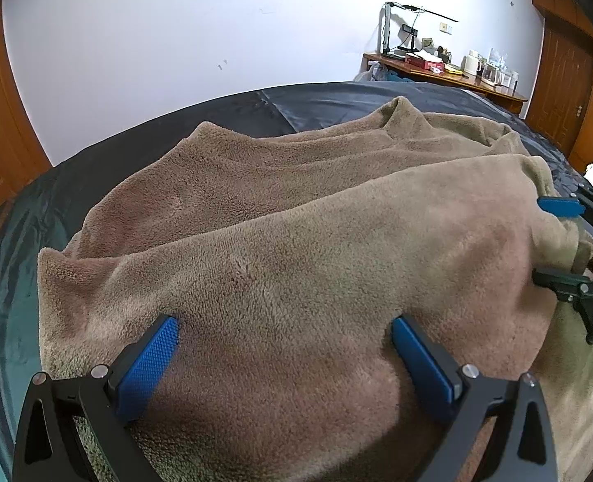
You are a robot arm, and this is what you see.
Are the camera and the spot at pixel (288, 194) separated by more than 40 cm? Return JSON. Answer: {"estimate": false}
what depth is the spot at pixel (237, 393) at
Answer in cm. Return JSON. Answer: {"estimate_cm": 8.3}
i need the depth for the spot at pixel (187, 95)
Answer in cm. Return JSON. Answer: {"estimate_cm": 105.6}
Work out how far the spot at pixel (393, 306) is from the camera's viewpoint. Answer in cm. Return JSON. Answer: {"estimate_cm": 10.4}
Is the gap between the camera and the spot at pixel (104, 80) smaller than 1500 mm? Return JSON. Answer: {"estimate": true}
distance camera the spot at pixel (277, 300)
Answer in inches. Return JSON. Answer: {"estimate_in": 4.1}
